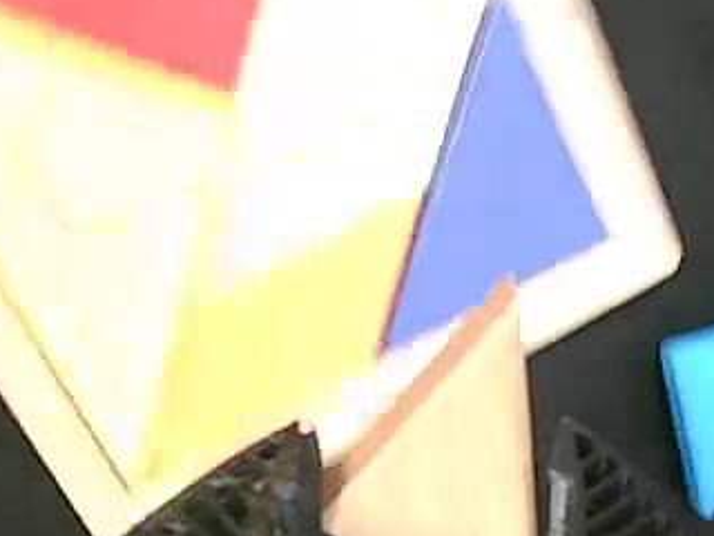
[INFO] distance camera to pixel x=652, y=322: 19.4 centimetres
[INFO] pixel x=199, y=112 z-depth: 17.8 centimetres
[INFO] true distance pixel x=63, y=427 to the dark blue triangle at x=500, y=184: 9.0 centimetres
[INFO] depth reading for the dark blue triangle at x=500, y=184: 18.1 centimetres
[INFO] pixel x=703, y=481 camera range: 19.2 centimetres
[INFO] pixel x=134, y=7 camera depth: 17.5 centimetres
